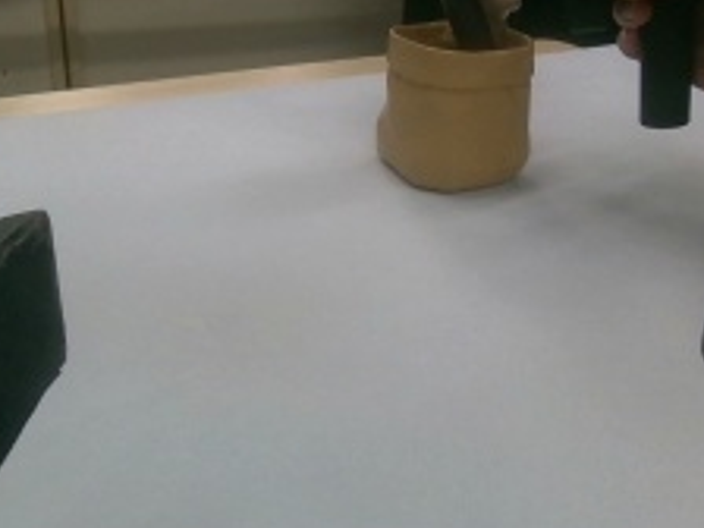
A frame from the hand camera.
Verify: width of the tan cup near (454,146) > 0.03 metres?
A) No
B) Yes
B) Yes
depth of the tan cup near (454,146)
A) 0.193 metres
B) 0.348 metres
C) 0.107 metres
B) 0.348 metres
